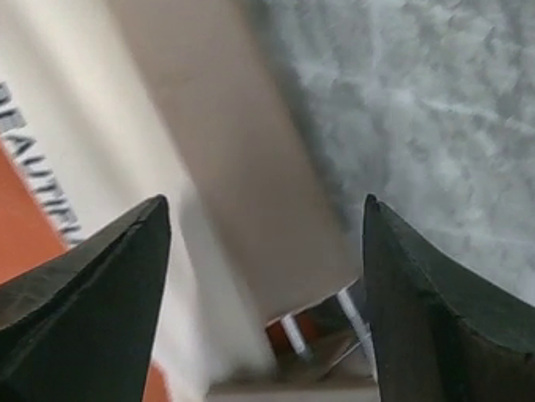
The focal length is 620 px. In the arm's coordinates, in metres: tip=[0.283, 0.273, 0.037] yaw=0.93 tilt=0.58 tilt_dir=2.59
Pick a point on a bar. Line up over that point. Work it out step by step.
Bar: pixel (186, 30)
Spot straight below the gripper: (266, 196)
Gap right in the picture ≈ -0.019 m
Gap up in the picture ≈ 0.042 m
Picture right, in the arm's axes = (cos(yaw), sin(yaw)) = (cos(0.93), sin(0.93)) = (0.598, 0.802)
Picture up, in the arm's axes = (-sin(yaw), cos(yaw)) = (-0.802, 0.598)
Move = gap right × picture right + gap up × picture up = -0.019 × (0.598, 0.802) + 0.042 × (-0.802, 0.598) = (-0.045, 0.010) m
Target = tip + move = (0.283, 0.273) + (-0.045, 0.010) = (0.238, 0.283) m
Length of the move = √((-0.045)² + 0.010²) = 0.046 m
Lined up to begin with (within 0.02 m)? 0.046 ≥ 0.02, so no
